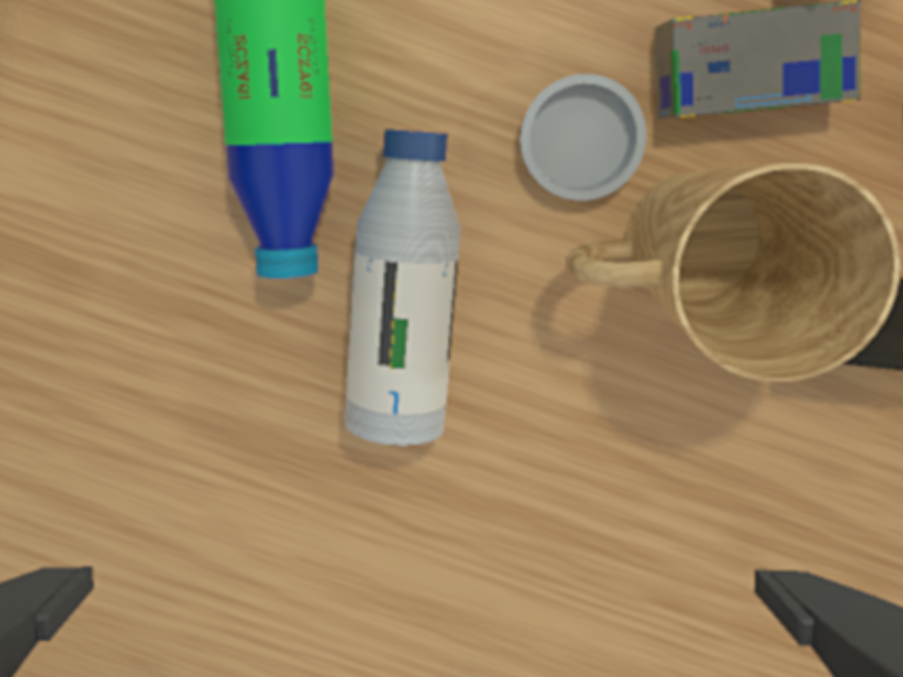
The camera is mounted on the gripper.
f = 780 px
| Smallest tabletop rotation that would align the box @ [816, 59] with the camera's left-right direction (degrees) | 5 |
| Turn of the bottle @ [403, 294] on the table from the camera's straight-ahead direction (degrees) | 9 |
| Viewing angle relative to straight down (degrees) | 15 |
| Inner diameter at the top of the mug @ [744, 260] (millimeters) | 78 |
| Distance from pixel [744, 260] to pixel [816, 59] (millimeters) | 100 |
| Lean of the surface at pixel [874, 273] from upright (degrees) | 3 |
